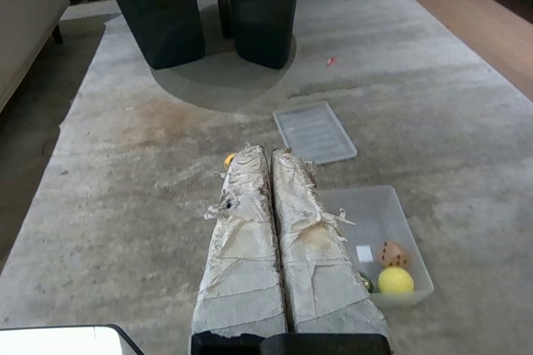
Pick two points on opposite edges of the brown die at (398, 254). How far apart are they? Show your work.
Physical size: about 5.5 cm
Edge pixels: (380, 253), (408, 255)
Size in pixels = sqrt((408 - 380)^2 + (255 - 253)^2) = 28 px
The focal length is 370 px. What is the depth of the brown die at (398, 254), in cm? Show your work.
Depth = focal length * physical size / size in pixels = 370 * 5.5 / 28 = 72.7 cm
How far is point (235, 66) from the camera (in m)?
1.472
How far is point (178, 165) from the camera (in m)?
1.097
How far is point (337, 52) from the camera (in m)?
1.463
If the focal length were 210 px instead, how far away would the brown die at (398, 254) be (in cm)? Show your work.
Depth = focal length * physical size / size in pixels = 210 * 5.5 / 28 = 41.2 cm
